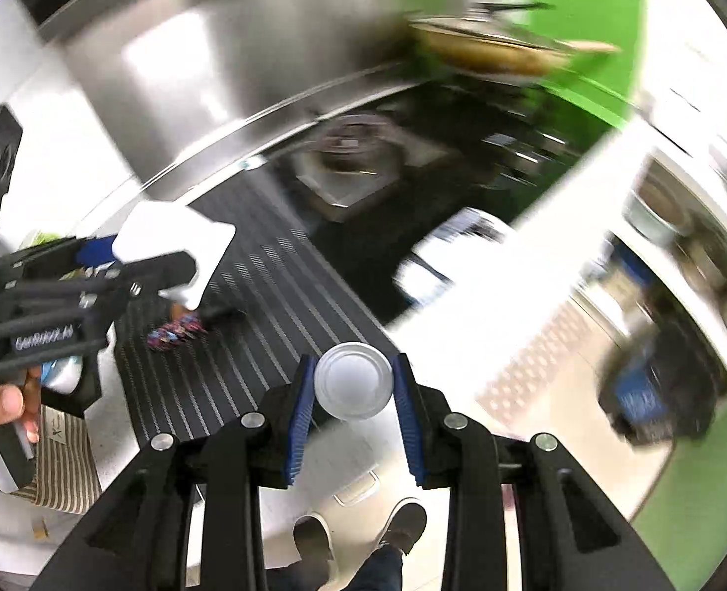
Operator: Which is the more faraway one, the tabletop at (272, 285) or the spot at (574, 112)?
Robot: The spot at (574, 112).
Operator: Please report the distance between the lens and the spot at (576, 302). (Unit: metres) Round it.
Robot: About 1.07 metres.
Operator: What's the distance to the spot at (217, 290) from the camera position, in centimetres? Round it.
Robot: About 34 centimetres.
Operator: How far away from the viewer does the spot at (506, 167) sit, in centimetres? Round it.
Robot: About 38 centimetres.
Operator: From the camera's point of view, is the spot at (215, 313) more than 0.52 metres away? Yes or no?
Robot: No.
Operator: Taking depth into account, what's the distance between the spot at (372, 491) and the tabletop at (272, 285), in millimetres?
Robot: About 643 millimetres.
